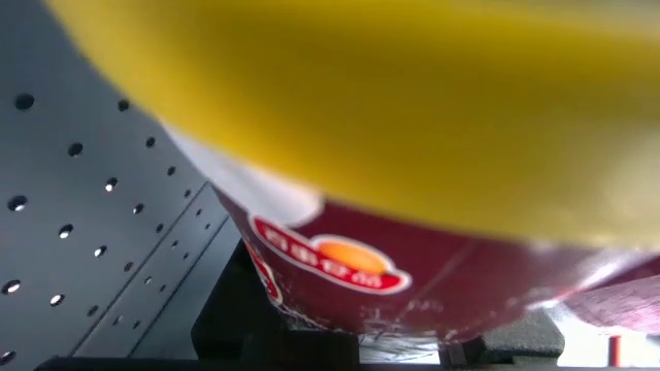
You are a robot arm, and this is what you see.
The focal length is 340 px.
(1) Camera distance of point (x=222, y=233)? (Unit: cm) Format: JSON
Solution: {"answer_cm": 25.3}
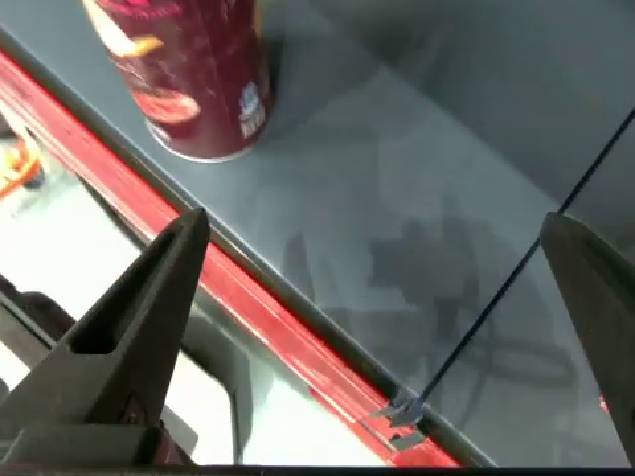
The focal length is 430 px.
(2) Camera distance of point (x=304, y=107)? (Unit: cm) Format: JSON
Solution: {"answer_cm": 25.0}
